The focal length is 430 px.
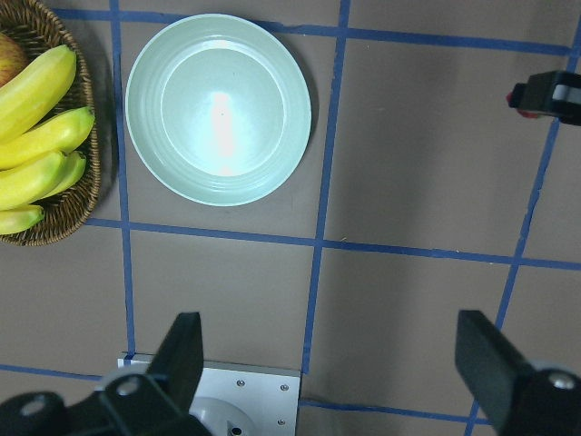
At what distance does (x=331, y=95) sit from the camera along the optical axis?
0.452 m

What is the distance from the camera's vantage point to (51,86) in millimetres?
400

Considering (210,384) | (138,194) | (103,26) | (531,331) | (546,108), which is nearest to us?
(546,108)

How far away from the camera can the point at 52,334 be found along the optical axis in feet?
1.880

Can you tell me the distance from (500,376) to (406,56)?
0.388m

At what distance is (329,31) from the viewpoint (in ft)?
1.416

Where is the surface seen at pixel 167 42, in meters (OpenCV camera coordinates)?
(-0.130, -0.175, 0.424)

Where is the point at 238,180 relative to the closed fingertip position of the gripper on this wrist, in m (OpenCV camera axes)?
(-0.078, -0.080, 0.318)

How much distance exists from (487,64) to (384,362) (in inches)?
14.91

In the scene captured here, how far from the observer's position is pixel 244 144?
1.535ft

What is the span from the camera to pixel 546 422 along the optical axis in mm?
82

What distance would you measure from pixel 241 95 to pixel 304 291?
0.245 m

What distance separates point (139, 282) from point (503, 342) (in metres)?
0.496

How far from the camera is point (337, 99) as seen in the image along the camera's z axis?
1.487 ft

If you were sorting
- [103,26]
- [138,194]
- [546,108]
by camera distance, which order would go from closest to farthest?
1. [546,108]
2. [103,26]
3. [138,194]

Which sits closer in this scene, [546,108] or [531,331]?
[546,108]

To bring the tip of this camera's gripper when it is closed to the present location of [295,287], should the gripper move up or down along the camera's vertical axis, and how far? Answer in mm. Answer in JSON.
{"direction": "down", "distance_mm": 50}

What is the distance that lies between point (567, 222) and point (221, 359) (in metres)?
0.459

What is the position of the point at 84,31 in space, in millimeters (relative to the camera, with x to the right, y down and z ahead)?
(-224, -195, 445)

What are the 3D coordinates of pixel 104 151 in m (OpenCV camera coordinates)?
(-0.221, -0.075, 0.485)

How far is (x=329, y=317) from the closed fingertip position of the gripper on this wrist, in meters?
0.393

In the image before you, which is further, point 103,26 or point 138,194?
point 138,194

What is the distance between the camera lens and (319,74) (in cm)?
44.5

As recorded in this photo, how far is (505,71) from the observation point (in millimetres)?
435

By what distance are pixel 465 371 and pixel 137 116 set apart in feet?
1.363

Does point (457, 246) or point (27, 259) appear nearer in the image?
point (457, 246)

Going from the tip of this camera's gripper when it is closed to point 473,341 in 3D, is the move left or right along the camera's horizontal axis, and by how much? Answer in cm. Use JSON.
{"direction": "right", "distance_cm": 4.3}
